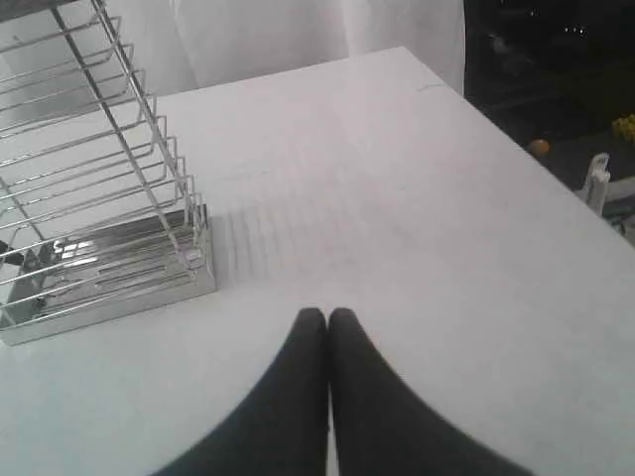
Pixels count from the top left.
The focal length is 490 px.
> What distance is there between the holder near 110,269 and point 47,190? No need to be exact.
18 centimetres
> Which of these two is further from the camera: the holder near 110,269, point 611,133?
Point 611,133
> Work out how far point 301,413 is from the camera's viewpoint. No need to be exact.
7 centimetres
